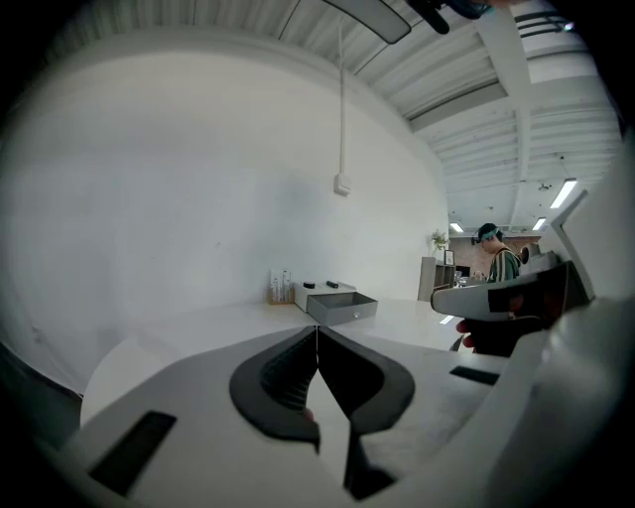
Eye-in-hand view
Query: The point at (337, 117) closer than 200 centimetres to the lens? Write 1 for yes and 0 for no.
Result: 1
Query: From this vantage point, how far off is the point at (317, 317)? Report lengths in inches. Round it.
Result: 18 inches.
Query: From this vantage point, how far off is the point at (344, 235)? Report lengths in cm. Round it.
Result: 76 centimetres.
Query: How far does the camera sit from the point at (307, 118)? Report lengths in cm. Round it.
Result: 63 centimetres.
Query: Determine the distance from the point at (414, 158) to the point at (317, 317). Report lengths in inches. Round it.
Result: 67 inches.
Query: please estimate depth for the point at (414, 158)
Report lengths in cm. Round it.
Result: 120 centimetres.
